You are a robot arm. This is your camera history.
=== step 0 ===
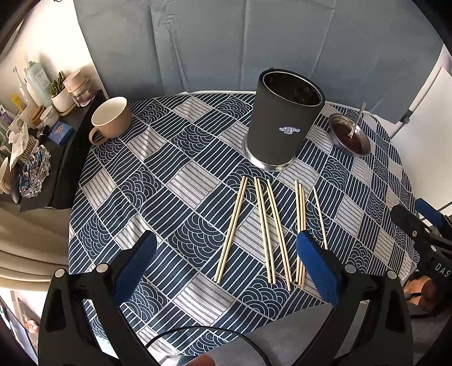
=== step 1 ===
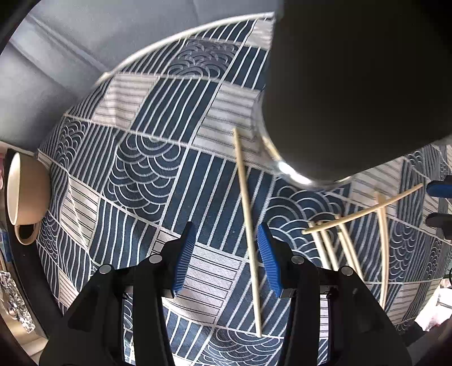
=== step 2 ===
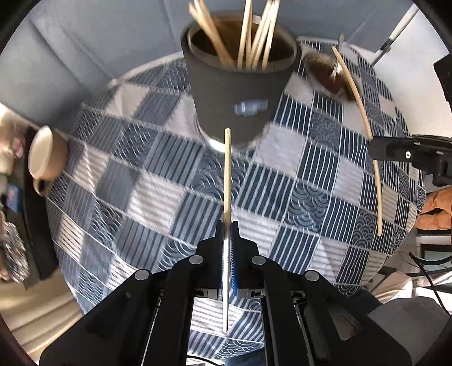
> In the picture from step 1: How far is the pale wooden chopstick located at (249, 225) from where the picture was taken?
0.13 metres.
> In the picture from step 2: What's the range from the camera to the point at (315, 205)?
0.26 metres.
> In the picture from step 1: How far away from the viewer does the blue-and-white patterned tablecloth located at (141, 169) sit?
0.15 metres.
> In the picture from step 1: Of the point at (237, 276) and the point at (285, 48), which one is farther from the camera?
The point at (237, 276).
